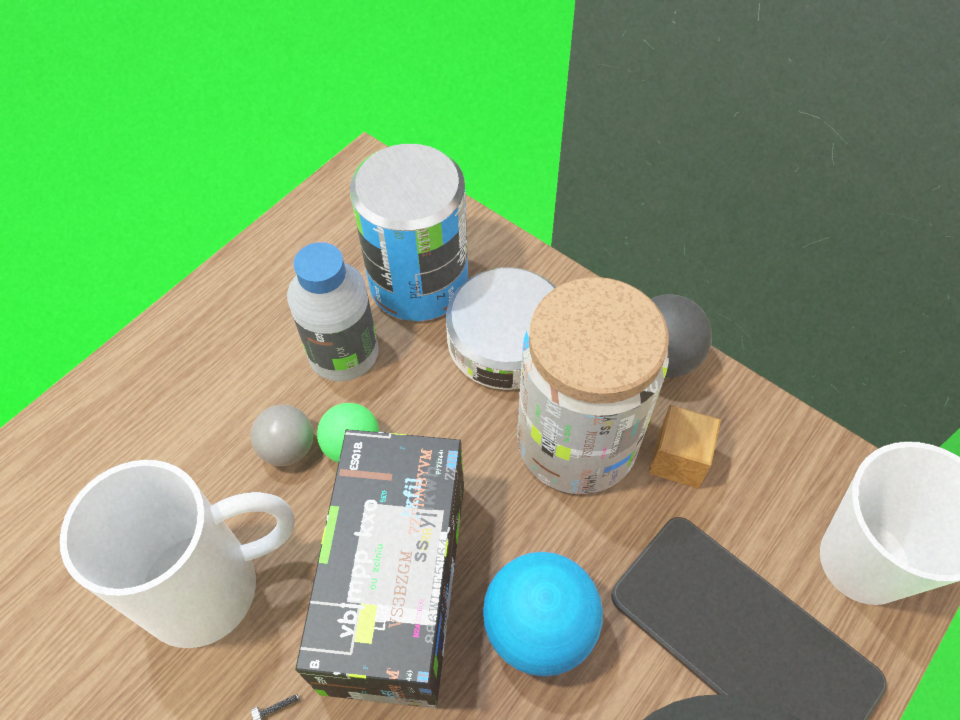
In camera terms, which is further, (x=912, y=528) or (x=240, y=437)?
(x=240, y=437)

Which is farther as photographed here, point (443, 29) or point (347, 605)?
point (443, 29)

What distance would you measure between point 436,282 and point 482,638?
0.233 metres

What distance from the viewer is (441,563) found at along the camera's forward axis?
1.478ft

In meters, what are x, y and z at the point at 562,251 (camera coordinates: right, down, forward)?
(0.122, -0.160, 1.254)

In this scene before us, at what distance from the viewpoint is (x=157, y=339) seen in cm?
61.2

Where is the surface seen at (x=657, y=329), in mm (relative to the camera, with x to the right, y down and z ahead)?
(95, -16, 452)

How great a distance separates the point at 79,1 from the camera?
6.278 feet

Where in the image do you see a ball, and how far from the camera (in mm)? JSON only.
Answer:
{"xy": [543, 614], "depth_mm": 444}

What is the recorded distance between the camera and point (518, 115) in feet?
5.620

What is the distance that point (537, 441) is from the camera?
0.507 meters

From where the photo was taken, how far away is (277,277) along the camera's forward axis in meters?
0.640

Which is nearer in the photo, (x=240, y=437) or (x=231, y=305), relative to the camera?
(x=240, y=437)

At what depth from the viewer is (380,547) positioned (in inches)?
17.93

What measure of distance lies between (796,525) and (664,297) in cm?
16.8

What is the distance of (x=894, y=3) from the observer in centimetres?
69.0

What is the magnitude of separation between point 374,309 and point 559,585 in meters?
0.262

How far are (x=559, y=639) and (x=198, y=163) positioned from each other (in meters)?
1.446
